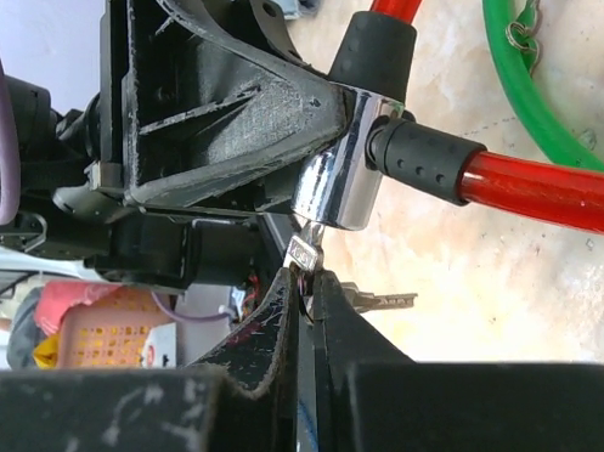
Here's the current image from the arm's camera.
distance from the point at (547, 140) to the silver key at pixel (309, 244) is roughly 0.105 m
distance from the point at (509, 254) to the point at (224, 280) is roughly 0.310 m
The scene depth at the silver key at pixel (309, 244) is 0.139 m.
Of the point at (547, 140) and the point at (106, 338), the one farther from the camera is the point at (106, 338).
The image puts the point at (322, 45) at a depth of 0.413 m.
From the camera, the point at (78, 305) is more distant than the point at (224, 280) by 0.317 m.
